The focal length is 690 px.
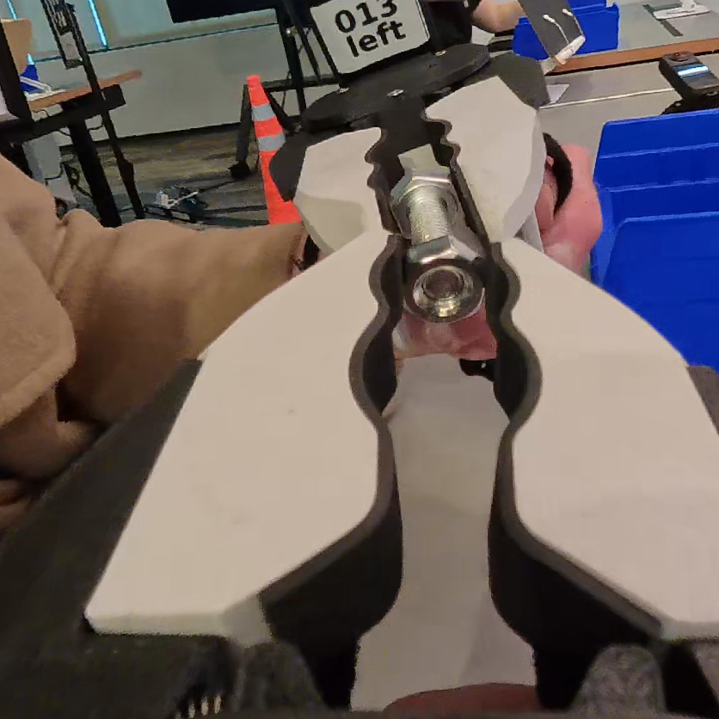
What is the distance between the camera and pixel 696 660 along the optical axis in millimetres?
62

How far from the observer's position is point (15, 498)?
0.38m

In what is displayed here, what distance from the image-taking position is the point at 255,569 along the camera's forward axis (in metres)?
0.07

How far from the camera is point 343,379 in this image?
0.306 ft

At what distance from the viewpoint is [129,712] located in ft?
0.21
